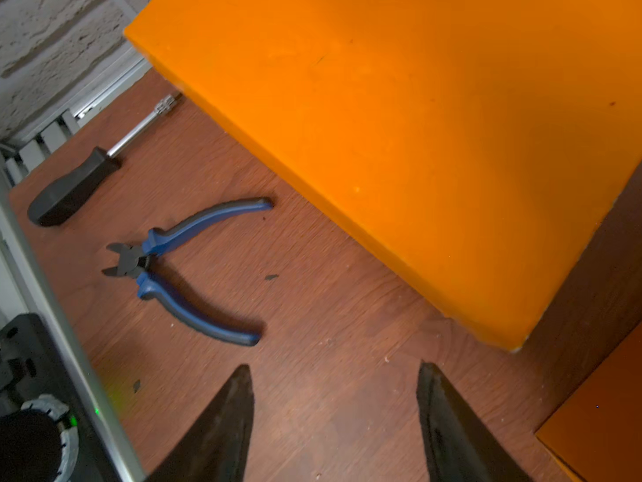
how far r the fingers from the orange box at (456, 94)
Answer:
About 121 millimetres.
